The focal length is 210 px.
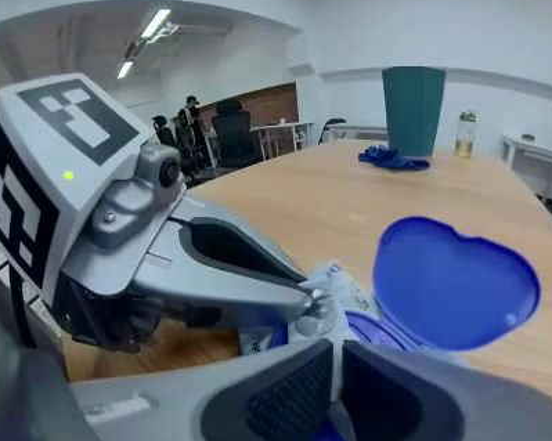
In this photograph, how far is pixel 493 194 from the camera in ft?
0.896

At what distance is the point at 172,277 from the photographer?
0.100 meters

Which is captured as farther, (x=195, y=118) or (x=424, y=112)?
(x=195, y=118)

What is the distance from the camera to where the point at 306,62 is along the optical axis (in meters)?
2.604

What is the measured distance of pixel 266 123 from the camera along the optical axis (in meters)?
3.782

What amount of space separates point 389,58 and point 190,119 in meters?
3.778

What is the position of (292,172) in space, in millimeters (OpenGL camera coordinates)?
(41, 128, -549)

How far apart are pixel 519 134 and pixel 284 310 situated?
10.107ft

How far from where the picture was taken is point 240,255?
0.148m

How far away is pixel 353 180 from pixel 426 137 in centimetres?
37.2

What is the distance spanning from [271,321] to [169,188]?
101mm

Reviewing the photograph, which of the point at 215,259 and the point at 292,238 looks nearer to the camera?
the point at 215,259

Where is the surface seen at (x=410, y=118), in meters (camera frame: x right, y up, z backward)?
(0.393, 0.333, -0.522)

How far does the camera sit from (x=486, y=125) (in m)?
1.510

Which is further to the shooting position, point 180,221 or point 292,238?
point 292,238

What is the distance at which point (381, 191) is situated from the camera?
35.2 cm

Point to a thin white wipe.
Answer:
(335, 365)

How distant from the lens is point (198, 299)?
9.8 cm
